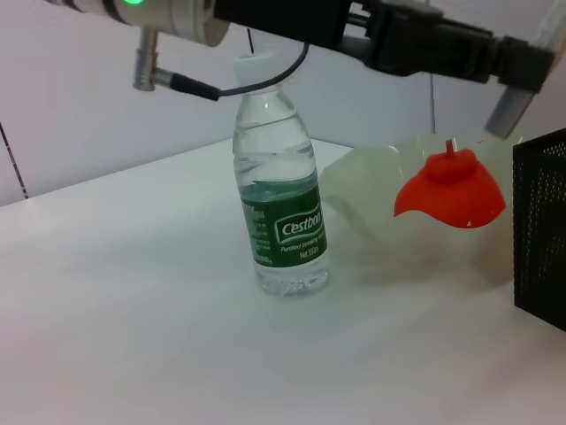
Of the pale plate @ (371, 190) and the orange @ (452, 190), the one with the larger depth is the pale plate.
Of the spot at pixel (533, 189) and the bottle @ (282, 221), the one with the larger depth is the bottle @ (282, 221).
